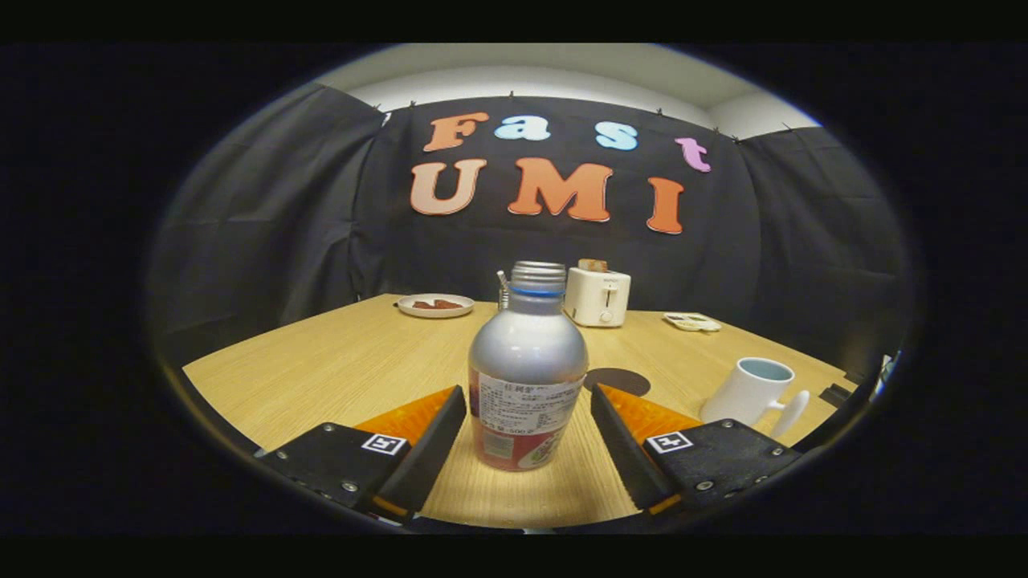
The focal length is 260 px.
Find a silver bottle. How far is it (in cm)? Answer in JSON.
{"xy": [528, 368], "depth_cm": 13.0}
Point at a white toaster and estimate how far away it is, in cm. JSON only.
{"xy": [597, 296], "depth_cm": 58.8}
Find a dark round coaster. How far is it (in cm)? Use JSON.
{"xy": [620, 380], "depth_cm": 33.7}
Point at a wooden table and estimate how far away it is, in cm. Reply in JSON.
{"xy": [338, 361], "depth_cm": 30.7}
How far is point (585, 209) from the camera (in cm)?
85.8
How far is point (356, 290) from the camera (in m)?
0.97
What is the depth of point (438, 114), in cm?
79.7
